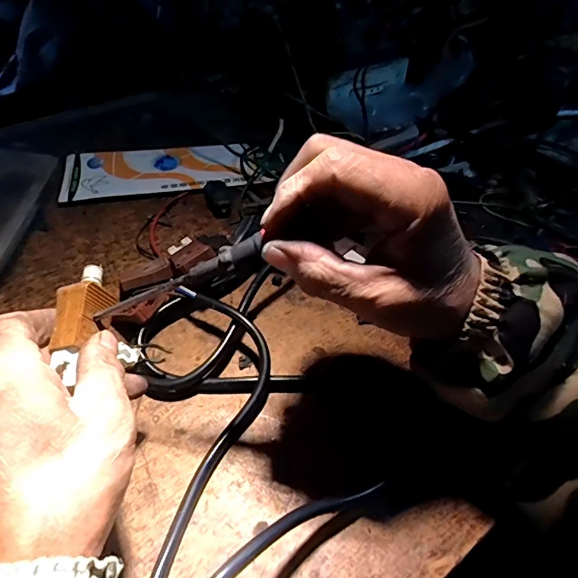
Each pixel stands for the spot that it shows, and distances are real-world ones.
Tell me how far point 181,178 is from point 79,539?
1.188ft

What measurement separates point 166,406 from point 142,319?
65mm

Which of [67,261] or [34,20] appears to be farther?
[34,20]

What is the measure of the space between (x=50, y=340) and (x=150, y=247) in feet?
0.567

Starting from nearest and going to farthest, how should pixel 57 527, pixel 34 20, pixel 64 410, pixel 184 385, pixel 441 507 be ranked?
1. pixel 57 527
2. pixel 64 410
3. pixel 441 507
4. pixel 184 385
5. pixel 34 20

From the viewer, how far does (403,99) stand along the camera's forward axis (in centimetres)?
52.3

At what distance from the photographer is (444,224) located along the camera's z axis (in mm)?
202

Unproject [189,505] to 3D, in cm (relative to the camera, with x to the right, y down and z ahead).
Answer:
(-5.7, 12.3, 26.6)

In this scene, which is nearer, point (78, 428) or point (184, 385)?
point (78, 428)

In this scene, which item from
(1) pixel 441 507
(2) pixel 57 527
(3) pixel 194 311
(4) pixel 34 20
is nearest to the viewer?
(2) pixel 57 527

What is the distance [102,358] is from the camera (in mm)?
236

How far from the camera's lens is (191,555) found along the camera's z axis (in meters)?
0.257

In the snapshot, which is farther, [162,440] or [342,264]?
[162,440]

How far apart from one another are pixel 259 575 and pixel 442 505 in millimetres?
115

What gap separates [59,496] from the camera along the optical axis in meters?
0.179

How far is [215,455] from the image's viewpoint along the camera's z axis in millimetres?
286

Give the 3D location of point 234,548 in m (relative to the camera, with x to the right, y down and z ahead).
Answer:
(-0.030, 0.143, 0.260)

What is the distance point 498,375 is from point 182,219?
0.317 meters

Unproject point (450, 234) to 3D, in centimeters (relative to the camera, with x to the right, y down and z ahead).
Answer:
(7.6, -2.6, 20.8)

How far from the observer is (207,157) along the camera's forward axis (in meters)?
0.499

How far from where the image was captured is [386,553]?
0.859ft

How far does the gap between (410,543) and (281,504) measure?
0.076 m

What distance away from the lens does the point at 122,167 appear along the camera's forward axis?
0.484 meters
